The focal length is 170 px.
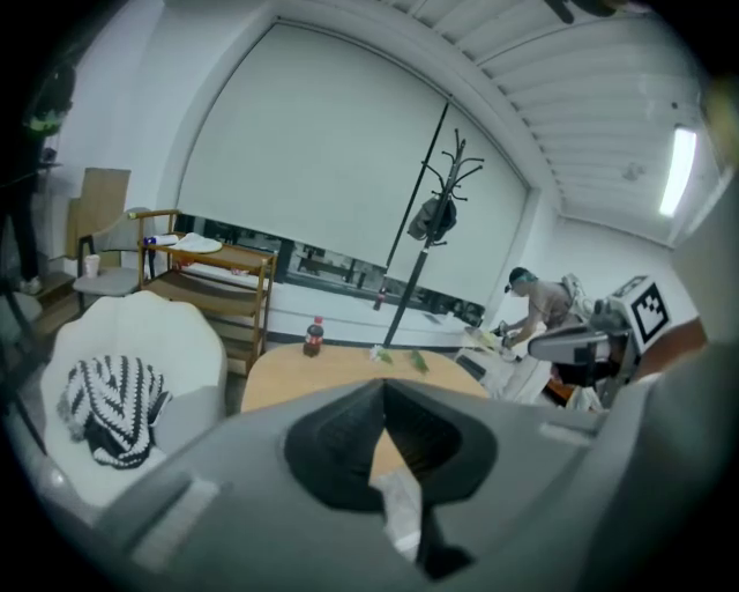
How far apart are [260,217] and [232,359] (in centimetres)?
91.2

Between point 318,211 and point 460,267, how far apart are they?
1.541 metres

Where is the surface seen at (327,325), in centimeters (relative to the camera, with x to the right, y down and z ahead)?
(-40.1, 26.1, 128.7)

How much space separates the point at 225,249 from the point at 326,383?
83.2 centimetres

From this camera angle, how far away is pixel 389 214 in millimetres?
1353

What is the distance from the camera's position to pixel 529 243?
6.409ft

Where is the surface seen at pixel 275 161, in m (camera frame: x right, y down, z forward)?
(-0.705, -0.879, 0.911)

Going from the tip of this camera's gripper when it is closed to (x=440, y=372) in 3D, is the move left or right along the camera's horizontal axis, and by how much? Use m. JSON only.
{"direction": "right", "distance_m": 0.294}

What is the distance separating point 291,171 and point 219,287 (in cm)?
87.2

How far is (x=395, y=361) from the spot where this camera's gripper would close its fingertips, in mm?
717

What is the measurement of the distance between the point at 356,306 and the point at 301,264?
127.2 cm

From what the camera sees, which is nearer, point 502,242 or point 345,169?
point 345,169

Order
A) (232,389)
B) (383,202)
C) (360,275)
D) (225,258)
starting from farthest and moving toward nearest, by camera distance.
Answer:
(360,275) → (383,202) → (232,389) → (225,258)

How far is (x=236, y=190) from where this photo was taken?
2.884 ft

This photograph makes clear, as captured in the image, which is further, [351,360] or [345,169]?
[345,169]

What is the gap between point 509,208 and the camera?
1.867m

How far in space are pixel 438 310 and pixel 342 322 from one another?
1219 mm

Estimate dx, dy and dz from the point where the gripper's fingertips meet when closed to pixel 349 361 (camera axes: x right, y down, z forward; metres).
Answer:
(-0.130, 0.226, 0.551)

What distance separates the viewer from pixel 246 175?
0.870 meters

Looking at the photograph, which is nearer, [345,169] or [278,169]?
[278,169]

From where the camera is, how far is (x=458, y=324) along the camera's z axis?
6.745 feet

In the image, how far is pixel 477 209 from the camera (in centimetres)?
165.7

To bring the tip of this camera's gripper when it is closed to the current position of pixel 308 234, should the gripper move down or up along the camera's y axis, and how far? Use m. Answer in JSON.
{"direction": "up", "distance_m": 0.471}

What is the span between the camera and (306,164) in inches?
39.24

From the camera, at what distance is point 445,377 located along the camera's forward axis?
763mm

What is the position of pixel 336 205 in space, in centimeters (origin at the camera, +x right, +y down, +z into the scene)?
(-31.7, -63.2, 118.2)

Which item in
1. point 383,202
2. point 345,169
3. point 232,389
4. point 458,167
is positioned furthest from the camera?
point 383,202
